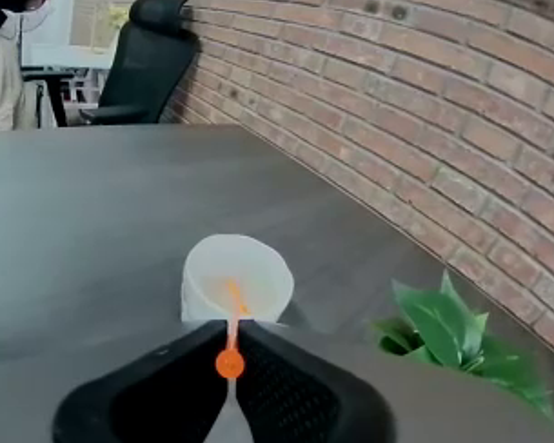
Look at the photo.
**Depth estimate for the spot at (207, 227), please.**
40.6cm.

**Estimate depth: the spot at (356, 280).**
42.8cm.

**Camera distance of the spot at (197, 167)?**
54.1cm.

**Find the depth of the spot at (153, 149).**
54.1cm.

